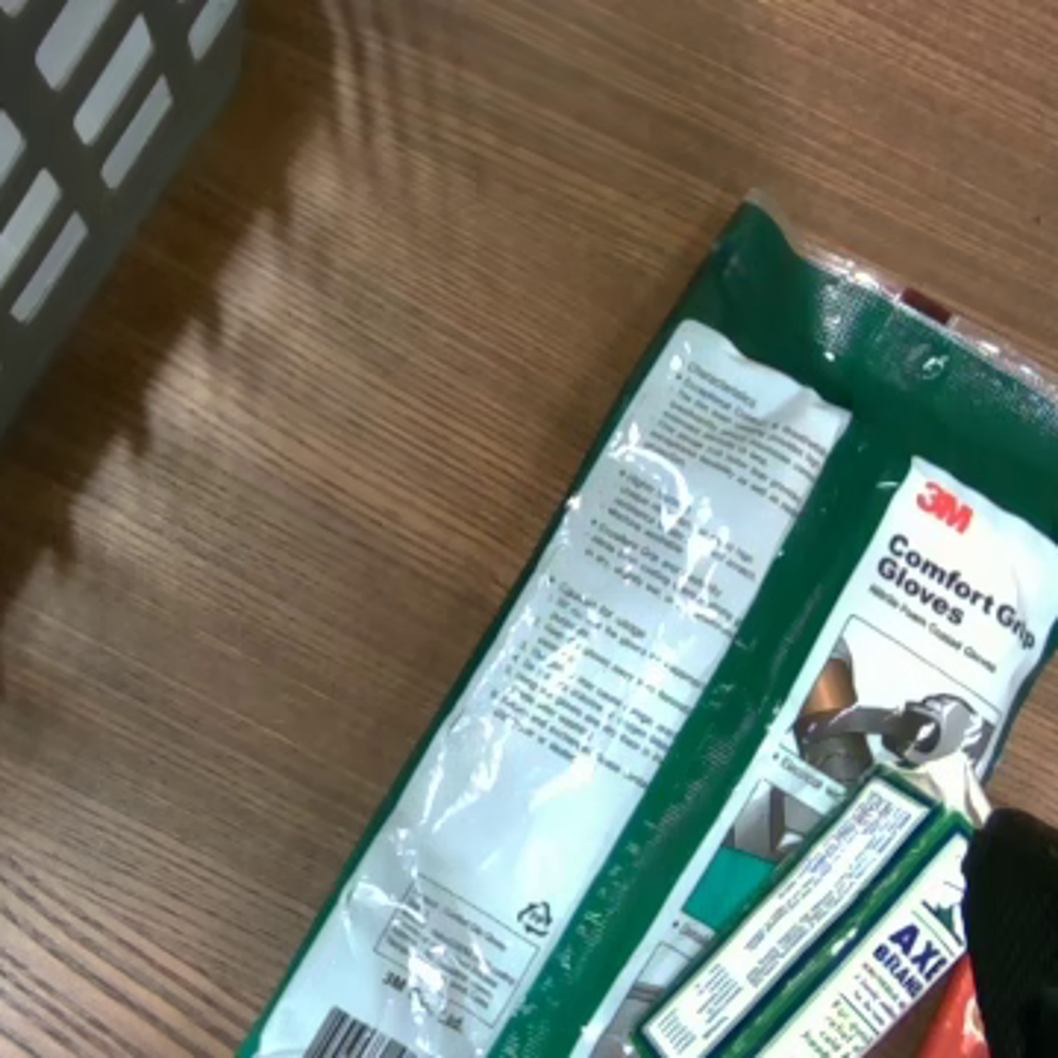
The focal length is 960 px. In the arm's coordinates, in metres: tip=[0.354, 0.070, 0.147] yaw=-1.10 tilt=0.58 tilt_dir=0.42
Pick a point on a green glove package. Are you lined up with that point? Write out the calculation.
Green glove package: pixel (800, 592)
Going straight down, the gripper lands at: (457, 739)
Gap right in the image ≈ 0.085 m
Gap up in the image ≈ 0.037 m
Image right, in the arm's axes = (cos(yaw), sin(yaw)) = (cos(-1.10), sin(-1.10)) = (0.454, -0.891)
Image up, in the arm's axes = (-sin(yaw), cos(yaw)) = (0.891, 0.454)
Move = gap right × image right + gap up × image up = 0.085 × (0.454, -0.891) + 0.037 × (0.891, 0.454) = (0.072, -0.059) m
Target = tip + move = (0.354, 0.070) + (0.072, -0.059) = (0.426, 0.011) m
Length of the move = √(0.072² + (-0.059)²) = 0.093 m
Lined up (within 0.02 m)? 0.093 ≥ 0.02, so no
